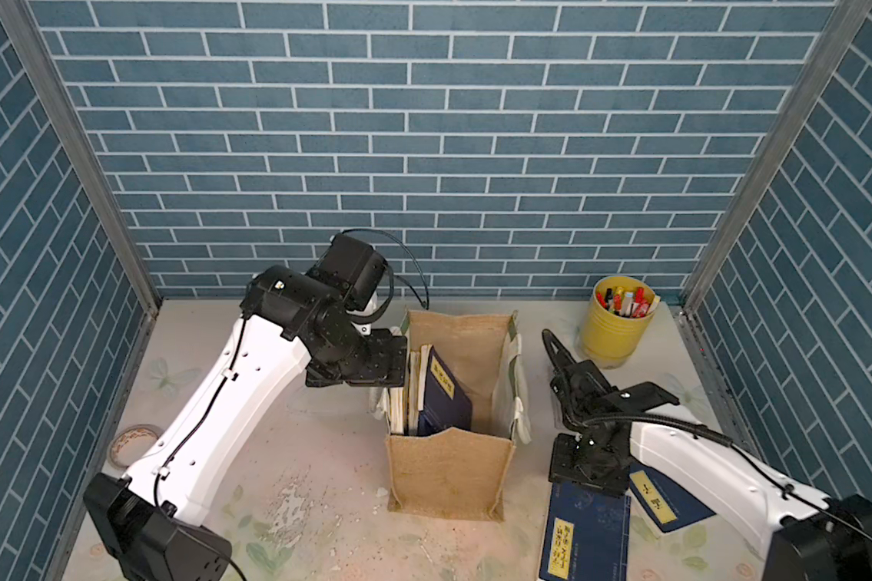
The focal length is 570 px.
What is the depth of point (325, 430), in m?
1.03
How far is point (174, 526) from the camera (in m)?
0.43
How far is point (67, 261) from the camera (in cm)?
95.8
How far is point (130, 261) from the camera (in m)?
1.16
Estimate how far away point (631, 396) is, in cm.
63.9
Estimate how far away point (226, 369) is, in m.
0.49
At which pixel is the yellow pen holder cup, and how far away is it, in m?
(621, 308), 1.065 m
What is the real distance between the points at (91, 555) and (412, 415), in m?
0.55
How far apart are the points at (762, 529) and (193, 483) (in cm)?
47.6
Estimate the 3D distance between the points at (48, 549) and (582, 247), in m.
1.11
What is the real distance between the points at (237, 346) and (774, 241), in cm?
97.3
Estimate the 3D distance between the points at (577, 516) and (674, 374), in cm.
39.3
